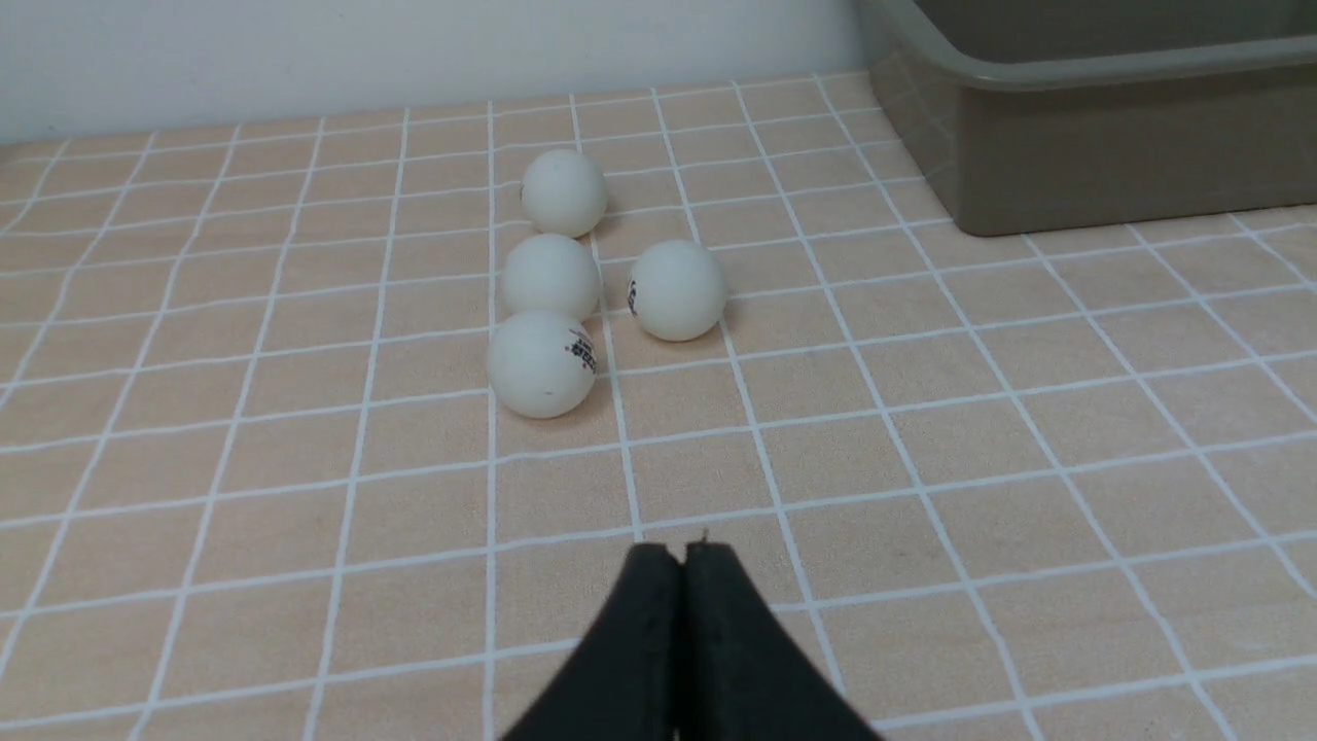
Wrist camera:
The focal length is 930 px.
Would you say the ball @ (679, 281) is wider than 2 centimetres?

Yes

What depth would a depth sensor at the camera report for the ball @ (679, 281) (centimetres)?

35.7 centimetres

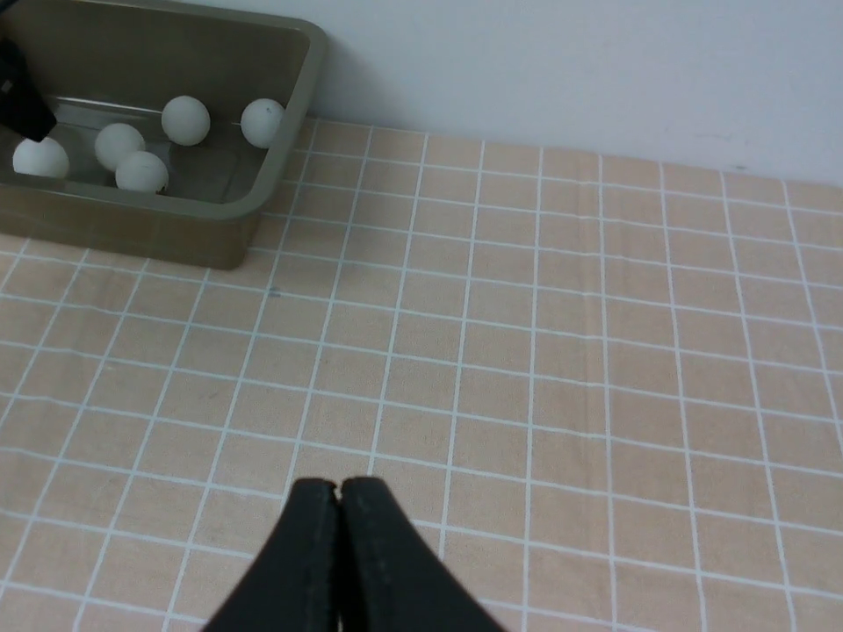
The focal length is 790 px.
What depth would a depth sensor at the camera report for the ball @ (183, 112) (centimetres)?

64.6 centimetres

